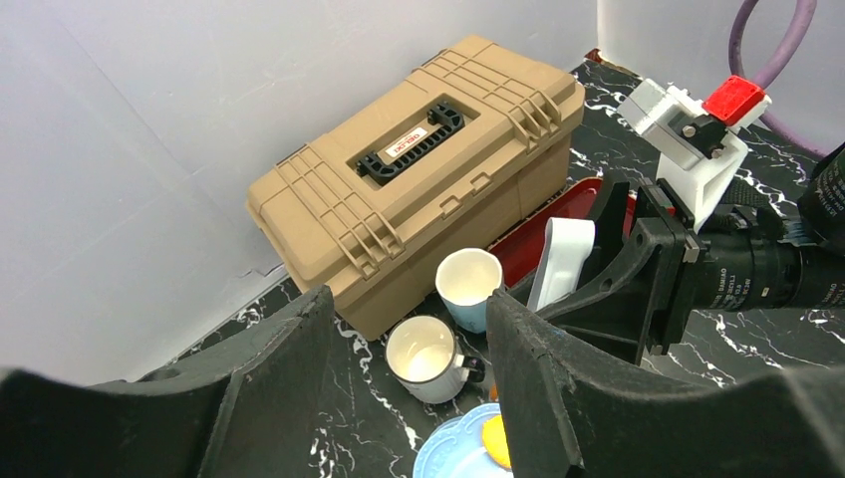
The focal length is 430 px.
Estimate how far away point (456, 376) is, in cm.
52.4
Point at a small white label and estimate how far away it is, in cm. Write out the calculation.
Position in the image: (412, 138)
Opposite edges: (389, 154), (424, 129)
Size in the image = √((424 - 389)² + (154 - 129)²) = 43 px
True size ≈ 5.8 cm
Distance from the camera = focal length × true size / size in the image = 430 × 5.8 / 43 = 58.0 cm
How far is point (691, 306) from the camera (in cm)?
24.1
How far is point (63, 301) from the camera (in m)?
0.592
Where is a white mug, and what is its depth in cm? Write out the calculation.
Position in the image: (429, 363)
Opposite edges: (396, 325), (459, 390)
Size in the image = √((459 - 396)² + (390 - 325)²) = 91 px
True size ≈ 11.4 cm
Distance from the camera = focal length × true size / size in the image = 430 × 11.4 / 91 = 53.9 cm
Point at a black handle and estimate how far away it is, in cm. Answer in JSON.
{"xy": [444, 117], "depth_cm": 55.7}
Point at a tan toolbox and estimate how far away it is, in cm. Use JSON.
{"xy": [409, 186], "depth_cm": 50.1}
